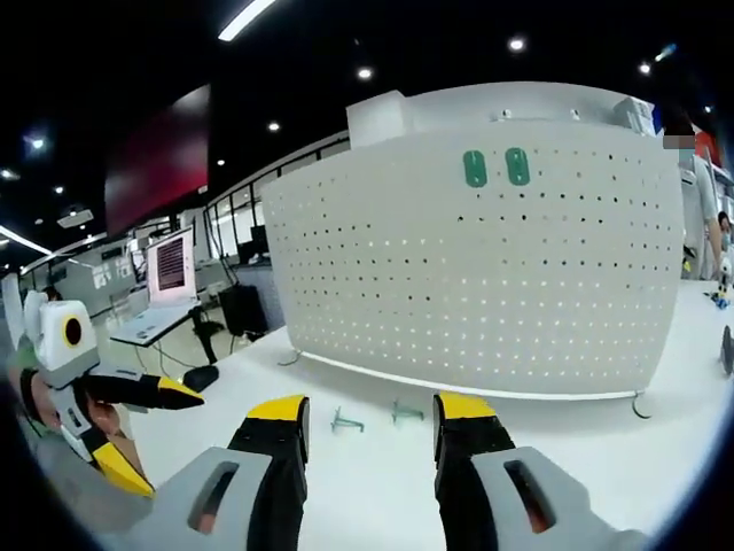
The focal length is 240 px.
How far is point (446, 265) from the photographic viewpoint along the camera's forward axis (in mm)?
296

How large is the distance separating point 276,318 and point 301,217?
2.175m

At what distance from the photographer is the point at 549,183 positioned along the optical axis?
0.655ft

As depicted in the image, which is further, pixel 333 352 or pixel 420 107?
pixel 420 107

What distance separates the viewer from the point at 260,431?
0.065 metres

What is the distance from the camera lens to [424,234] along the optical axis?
0.980ft

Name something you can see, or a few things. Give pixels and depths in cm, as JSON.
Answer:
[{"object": "laptop", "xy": [166, 287], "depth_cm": 61.7}]

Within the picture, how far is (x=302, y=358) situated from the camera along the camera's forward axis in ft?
1.621

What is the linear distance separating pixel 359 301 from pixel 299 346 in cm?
21.6

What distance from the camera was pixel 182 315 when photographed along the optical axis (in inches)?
21.02

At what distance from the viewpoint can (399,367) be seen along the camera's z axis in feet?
1.252

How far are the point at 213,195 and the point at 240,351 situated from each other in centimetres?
646.3

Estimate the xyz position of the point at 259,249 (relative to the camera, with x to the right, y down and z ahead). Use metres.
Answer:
(-1.318, -0.405, 2.650)

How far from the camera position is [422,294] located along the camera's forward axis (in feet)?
1.064

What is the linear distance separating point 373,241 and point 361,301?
98 millimetres

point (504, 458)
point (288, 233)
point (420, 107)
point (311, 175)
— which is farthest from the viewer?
point (420, 107)

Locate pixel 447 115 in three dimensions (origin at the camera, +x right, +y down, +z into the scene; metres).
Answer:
(0.872, -1.909, 2.166)

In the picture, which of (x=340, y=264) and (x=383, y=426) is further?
(x=340, y=264)
